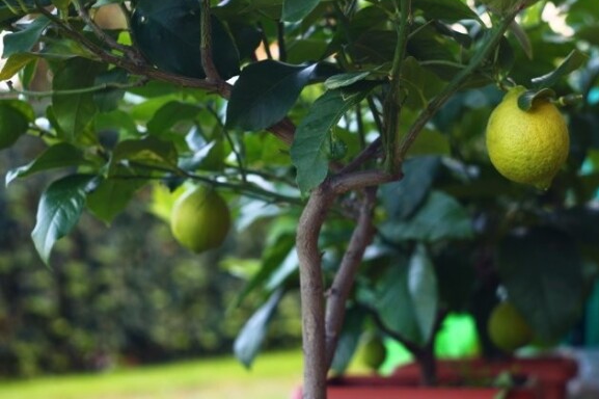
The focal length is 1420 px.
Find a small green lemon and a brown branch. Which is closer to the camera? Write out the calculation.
Small green lemon: at (527, 140), depth ~ 102.7 cm
Brown branch: at (347, 273), depth ~ 122.2 cm
Compare the depths: 102.7 < 122.2
Closer to the camera: small green lemon
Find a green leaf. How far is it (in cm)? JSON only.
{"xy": [543, 280], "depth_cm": 155.2}
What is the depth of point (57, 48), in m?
1.107
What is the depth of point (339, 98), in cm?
104.9
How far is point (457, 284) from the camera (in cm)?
163.2
